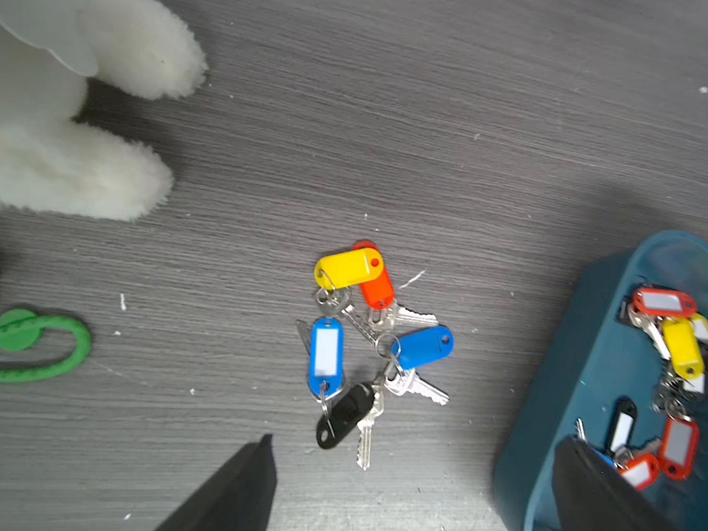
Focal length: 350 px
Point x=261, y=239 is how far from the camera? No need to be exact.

Estimated at 10 inches.

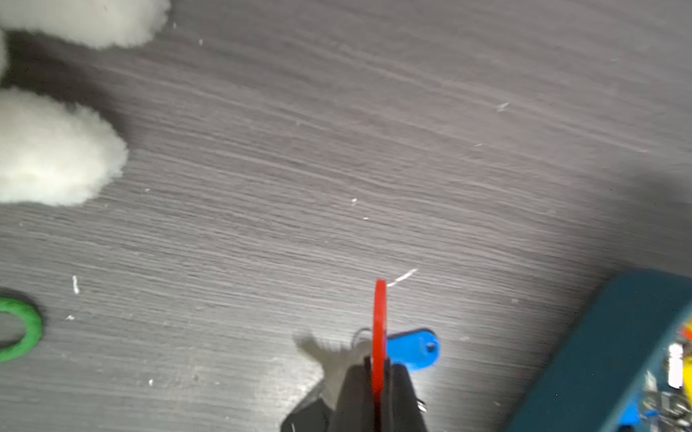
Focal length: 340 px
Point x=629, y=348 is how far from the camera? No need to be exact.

Estimated at 7 inches.

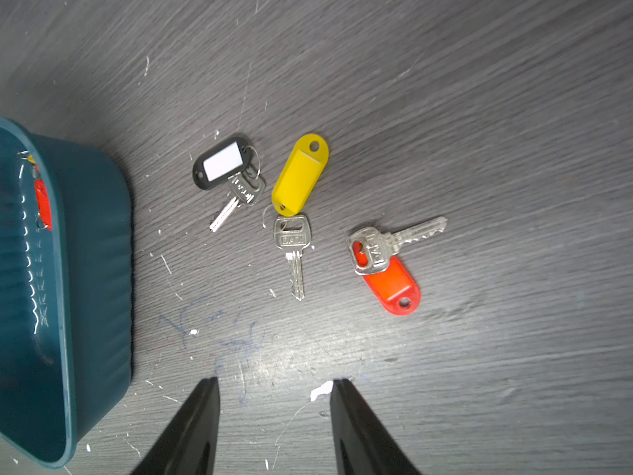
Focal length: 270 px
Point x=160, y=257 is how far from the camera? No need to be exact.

Estimated at 8 inches.

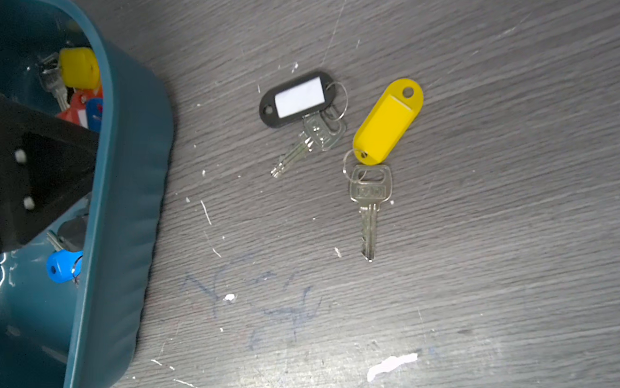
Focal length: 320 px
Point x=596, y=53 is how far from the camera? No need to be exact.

Estimated at 6 inches.

